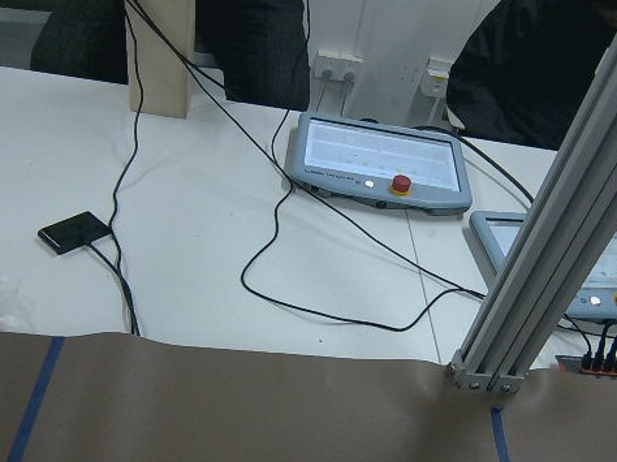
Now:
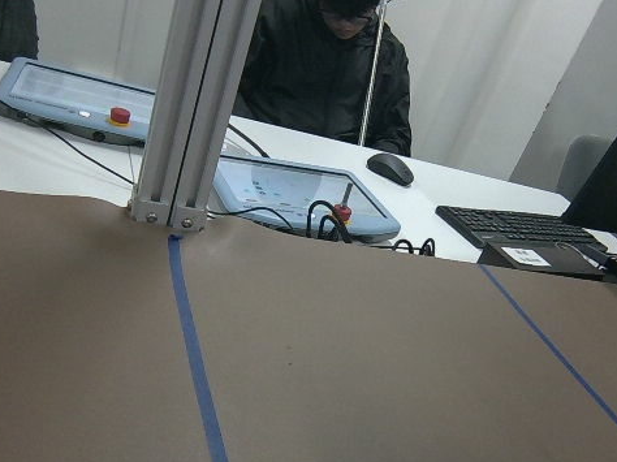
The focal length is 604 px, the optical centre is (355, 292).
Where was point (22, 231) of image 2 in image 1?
[370, 415]
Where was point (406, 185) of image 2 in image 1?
out of view
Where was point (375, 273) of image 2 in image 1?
out of view
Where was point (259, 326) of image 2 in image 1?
out of view
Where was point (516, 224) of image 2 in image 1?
out of view
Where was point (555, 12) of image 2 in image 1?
out of view
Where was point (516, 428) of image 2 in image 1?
out of view
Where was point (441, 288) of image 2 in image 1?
out of view
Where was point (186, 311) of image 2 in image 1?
out of view
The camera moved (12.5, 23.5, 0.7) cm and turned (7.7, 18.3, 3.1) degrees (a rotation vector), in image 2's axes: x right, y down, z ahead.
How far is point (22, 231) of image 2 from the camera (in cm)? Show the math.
Match in image 1: (370, 415)
Lens distortion: small
Without the rotation = (370, 415) rotated by (-7.7, -18.3, -3.1) degrees = (178, 515)
Parallax in y = 515 − 231 = 284 px
Pixels from centre = 515 − 292 = 223 px
Depth = (focal length × move down − pixels from centre × move ahead) ÷ parallax = (604 × 23.5 − 223 × 0.7) ÷ 284 = (14194 − 156.1) ÷ 284 = 14037.9 ÷ 284 = 49.4 cm
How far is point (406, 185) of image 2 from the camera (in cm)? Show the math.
Match in image 1: out of view, so can't triangulate
Depth by eye ≈ 126.9 cm
